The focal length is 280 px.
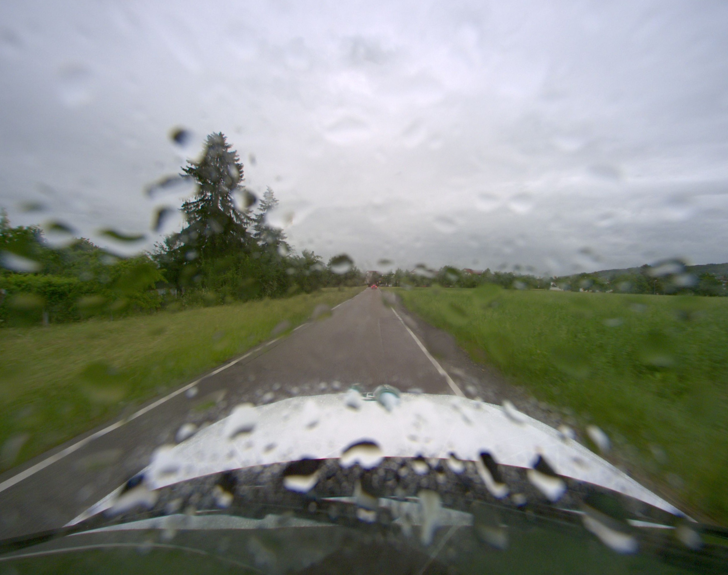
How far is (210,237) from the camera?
30281 millimetres

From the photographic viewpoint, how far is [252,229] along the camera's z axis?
34.8m

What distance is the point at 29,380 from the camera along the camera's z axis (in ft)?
13.9

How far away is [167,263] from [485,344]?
102 ft

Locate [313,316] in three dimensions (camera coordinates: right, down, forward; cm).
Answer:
(-271, 157, 1530)

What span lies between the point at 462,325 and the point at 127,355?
334 inches

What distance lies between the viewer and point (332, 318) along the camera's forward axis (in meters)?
13.6

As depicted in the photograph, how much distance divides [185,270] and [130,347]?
2532 cm

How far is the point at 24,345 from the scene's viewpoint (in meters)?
6.62

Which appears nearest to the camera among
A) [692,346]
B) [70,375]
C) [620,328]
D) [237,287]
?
[692,346]

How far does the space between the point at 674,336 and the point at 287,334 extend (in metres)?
9.74

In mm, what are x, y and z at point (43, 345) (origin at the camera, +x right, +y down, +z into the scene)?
(-7601, 1350, 6838)

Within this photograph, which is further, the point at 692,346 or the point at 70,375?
the point at 70,375

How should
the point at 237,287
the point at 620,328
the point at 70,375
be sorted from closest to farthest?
the point at 70,375
the point at 620,328
the point at 237,287

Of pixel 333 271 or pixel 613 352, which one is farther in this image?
pixel 333 271

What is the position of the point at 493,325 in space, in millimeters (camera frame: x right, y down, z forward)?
(3251, 961, 7005)

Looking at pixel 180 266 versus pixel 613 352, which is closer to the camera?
pixel 613 352

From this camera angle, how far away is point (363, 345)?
7433 millimetres

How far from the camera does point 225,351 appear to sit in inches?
274

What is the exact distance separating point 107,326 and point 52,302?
11.7m

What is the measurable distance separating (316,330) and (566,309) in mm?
9304

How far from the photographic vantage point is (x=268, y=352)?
6675 mm

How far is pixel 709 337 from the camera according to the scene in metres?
5.30
